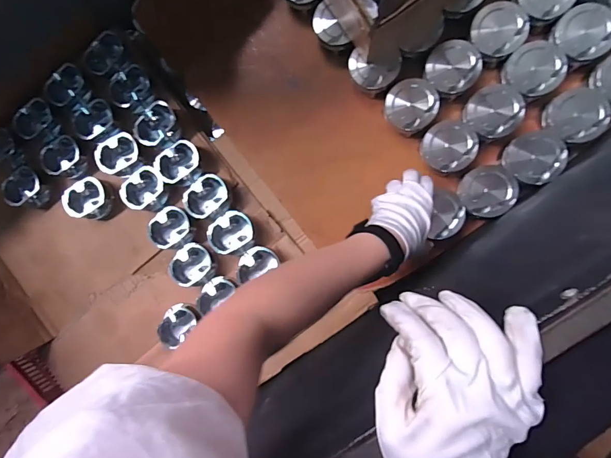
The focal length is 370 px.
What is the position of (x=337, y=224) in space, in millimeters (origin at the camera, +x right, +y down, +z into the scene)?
(51, -6, 647)

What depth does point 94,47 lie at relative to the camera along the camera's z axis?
2.082 feet

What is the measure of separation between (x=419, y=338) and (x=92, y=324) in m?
0.624

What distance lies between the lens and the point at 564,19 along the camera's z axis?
575mm

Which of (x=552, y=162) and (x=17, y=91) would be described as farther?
(x=17, y=91)

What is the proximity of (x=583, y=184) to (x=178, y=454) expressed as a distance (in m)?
0.492

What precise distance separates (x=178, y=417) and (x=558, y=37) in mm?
682

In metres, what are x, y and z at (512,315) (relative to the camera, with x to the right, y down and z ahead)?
(0.138, 0.060, 0.264)

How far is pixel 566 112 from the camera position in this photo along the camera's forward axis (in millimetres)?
575

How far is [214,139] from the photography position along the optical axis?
65.8 centimetres

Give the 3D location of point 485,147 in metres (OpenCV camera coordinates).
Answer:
(0.278, -0.126, 0.629)

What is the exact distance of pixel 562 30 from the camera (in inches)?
22.79

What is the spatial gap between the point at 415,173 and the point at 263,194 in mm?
252

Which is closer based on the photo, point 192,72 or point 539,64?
point 539,64

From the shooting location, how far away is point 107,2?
0.707 m

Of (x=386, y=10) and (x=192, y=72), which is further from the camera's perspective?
(x=192, y=72)

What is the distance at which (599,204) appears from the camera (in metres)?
0.388

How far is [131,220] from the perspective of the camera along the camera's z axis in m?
0.657

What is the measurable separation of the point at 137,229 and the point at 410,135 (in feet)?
1.638

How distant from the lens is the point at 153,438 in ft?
0.534

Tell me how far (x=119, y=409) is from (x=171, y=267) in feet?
1.557

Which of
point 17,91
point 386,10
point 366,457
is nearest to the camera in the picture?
point 366,457

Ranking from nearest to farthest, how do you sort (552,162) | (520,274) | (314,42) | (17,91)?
(520,274), (552,162), (314,42), (17,91)
